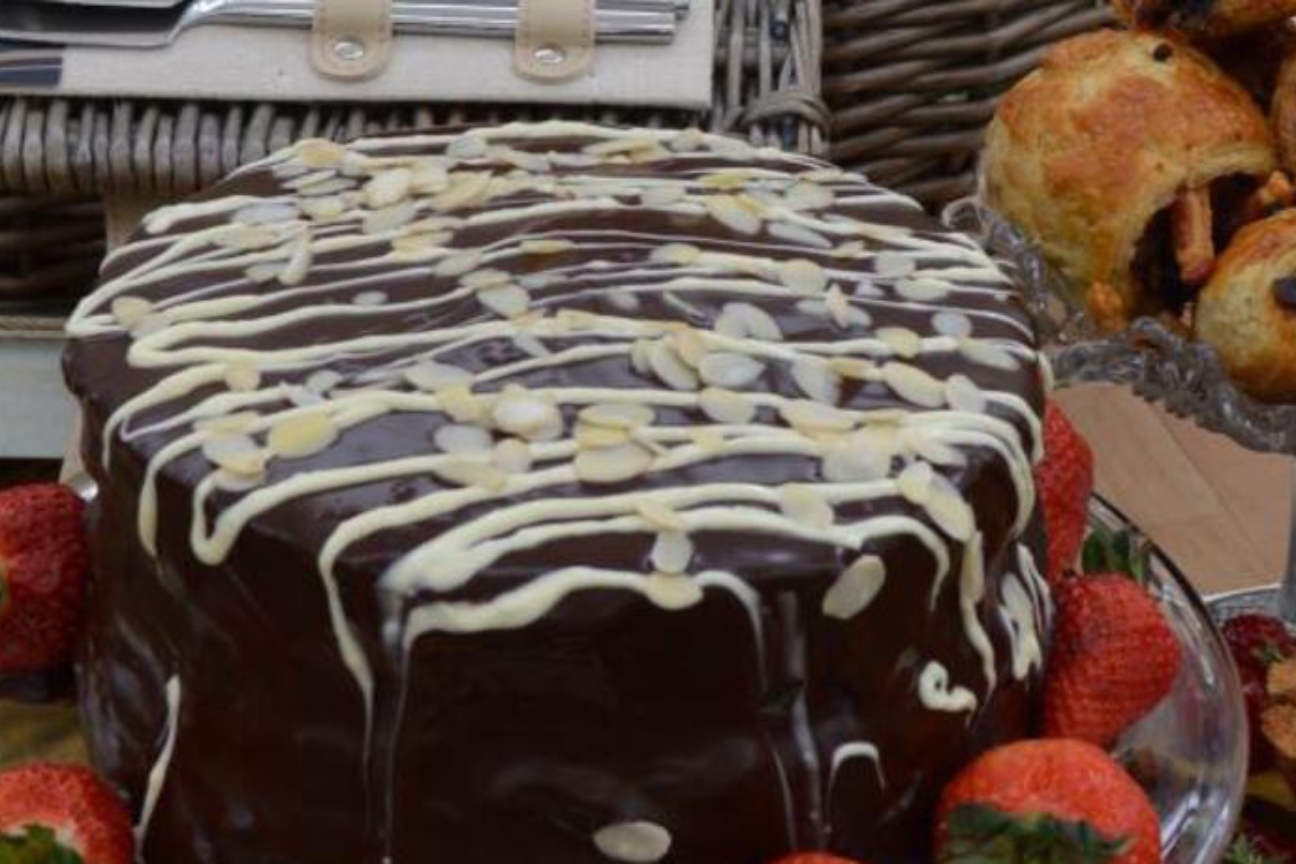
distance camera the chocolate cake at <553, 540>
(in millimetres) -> 955
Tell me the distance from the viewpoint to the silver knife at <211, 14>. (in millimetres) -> 1211
